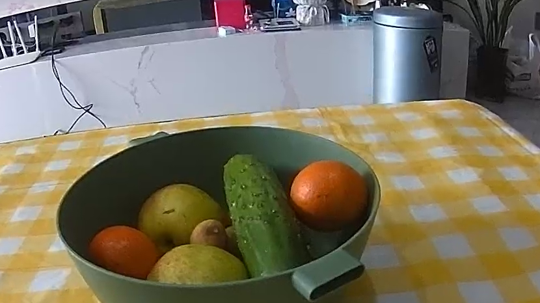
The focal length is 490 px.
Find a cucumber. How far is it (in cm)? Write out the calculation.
Position in the image: (262, 214)
Edges: (232, 225), (287, 202)
Apparent size = sqrt((287 - 232)**2 + (225 - 202)**2) = 60 px
Physical size ~ 3.5 cm
Depth = focal length * physical size / apparent size = 490 * 3.5 / 60 = 28.6 cm
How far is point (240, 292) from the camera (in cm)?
21.5
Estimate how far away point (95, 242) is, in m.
0.29
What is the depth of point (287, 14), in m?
1.83
